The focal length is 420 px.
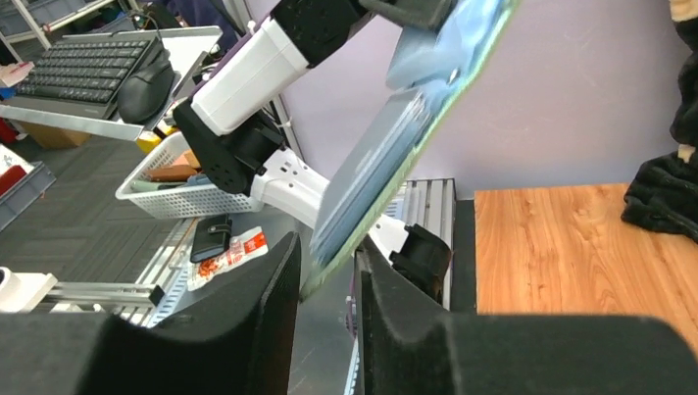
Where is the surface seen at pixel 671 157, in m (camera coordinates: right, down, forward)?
(0.467, -0.058, 0.610)

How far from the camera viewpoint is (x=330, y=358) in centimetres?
58.6

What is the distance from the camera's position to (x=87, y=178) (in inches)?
121.18

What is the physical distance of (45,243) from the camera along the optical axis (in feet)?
8.306

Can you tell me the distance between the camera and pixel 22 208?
2.955 meters

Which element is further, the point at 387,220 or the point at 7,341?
the point at 387,220

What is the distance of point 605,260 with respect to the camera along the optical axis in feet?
1.974

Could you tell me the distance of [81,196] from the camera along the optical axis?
2.897 meters

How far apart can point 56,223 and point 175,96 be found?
8.992 ft

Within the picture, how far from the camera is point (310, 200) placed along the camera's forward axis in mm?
498

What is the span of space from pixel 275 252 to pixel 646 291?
603mm

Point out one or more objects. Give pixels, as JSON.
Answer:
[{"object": "grey layered pockets", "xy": [374, 161]}]

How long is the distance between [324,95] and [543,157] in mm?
405

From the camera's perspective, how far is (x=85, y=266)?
2247mm

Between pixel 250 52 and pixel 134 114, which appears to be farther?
pixel 134 114

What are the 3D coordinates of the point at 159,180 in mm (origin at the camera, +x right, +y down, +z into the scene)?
(-418, -37, 923)

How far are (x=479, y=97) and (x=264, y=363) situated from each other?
690mm

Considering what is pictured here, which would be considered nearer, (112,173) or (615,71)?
(615,71)
